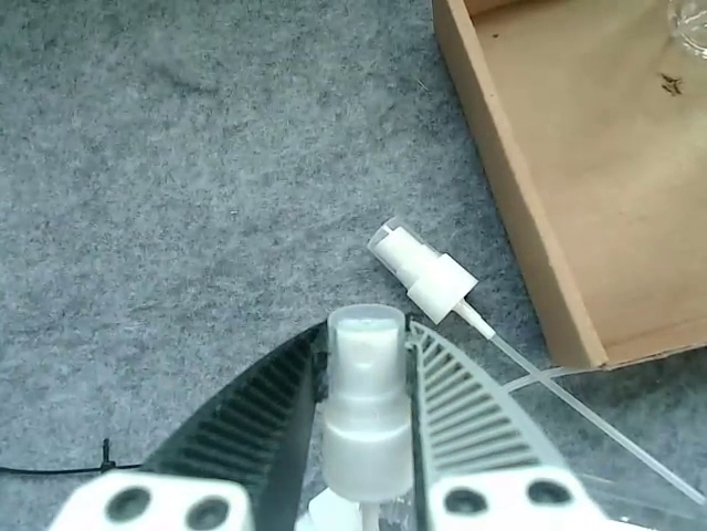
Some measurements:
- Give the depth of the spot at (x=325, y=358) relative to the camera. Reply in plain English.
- Depth: 12.7 centimetres.
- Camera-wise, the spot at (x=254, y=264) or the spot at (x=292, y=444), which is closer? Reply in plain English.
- the spot at (x=292, y=444)
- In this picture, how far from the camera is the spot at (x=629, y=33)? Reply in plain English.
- It's roughly 20.5 centimetres from the lens.
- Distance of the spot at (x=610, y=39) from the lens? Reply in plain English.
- 20.5 centimetres or so.
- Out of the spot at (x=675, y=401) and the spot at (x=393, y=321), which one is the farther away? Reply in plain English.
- The spot at (x=675, y=401).
